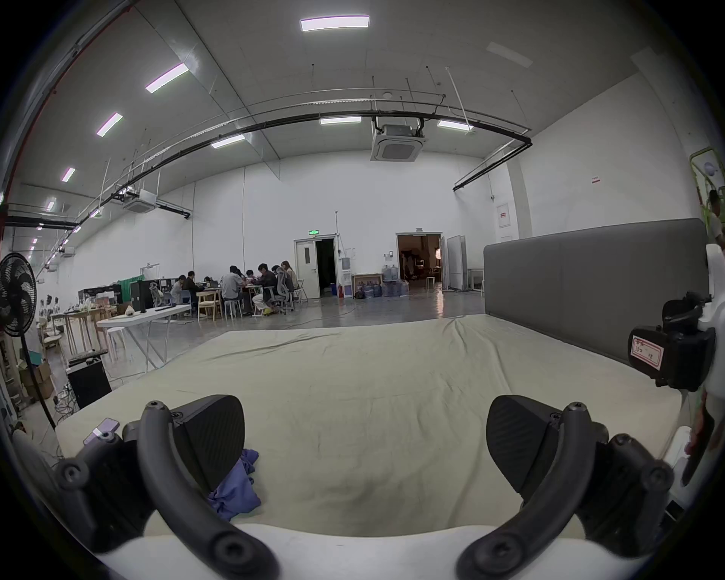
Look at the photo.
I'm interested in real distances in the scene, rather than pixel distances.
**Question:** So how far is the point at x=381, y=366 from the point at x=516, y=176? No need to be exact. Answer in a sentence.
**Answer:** The point at x=381, y=366 and the point at x=516, y=176 sit about 28ft from each other.

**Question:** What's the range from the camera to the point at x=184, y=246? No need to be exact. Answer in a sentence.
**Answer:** In this image, the depth of the point at x=184, y=246 is roughly 22ft.

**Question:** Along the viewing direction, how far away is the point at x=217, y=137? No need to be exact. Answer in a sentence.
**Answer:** The point at x=217, y=137 appears at a camera distance of 9ft.

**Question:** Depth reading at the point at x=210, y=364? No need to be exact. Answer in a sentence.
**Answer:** The depth of the point at x=210, y=364 is 3ft.

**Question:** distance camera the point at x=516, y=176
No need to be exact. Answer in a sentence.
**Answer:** From the lens, the point at x=516, y=176 is about 19ft away.

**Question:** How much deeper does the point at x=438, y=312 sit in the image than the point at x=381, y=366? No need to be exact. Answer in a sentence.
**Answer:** Relative to the camera, the point at x=438, y=312 is deeper than the point at x=381, y=366 by 11ft.

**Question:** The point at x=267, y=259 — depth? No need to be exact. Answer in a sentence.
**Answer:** From the lens, the point at x=267, y=259 is about 23ft away.

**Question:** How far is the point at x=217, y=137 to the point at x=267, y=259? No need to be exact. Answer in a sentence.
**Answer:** The distance of the point at x=217, y=137 from the point at x=267, y=259 is about 15ft.

